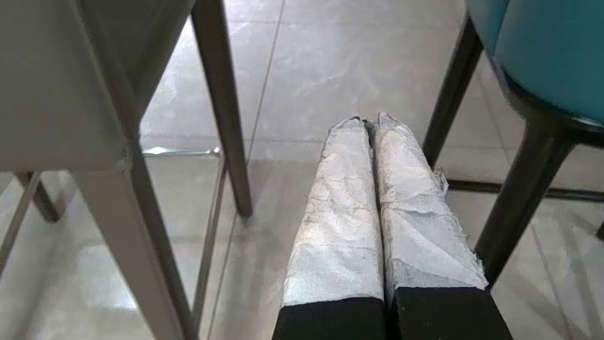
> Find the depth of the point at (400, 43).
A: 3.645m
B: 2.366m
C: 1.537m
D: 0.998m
C: 1.537m
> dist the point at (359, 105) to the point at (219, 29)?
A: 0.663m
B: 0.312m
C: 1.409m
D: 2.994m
A: 0.663m
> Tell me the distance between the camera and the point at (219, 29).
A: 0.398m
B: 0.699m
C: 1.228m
B: 0.699m
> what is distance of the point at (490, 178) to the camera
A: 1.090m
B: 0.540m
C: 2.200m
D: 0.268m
A: 1.090m
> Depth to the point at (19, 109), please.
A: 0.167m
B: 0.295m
B: 0.295m
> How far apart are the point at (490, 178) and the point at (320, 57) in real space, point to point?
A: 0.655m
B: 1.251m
A: 0.655m
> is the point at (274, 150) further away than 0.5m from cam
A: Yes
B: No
A: Yes
